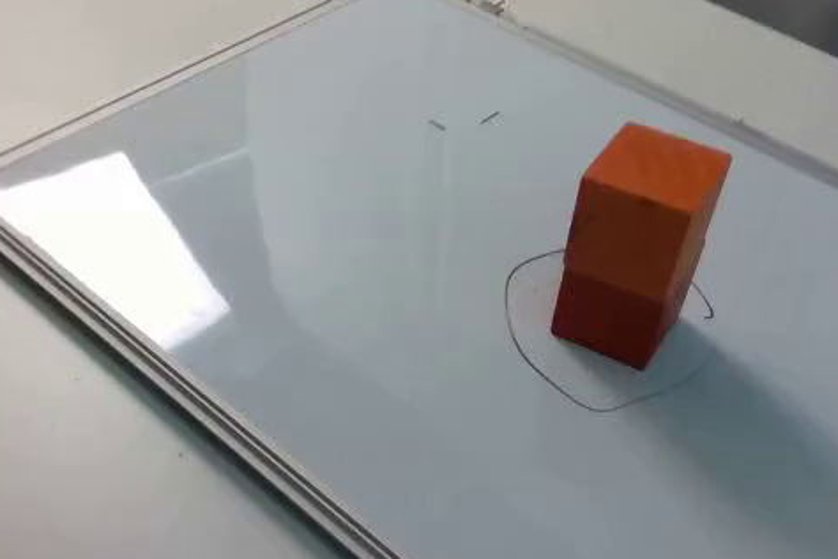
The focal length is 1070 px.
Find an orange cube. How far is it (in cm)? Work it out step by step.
Position in the image: (651, 184)
Edge pixels: (596, 350), (668, 135)
Span in pixels = √((668 − 596)² + (350 − 135)²) = 227 px
True span ≈ 10.7 cm
Depth = focal length × true span / span in pixels = 1070 × 10.7 / 227 = 50.4 cm
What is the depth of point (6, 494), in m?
0.48
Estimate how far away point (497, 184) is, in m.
0.63
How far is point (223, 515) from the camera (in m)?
0.48
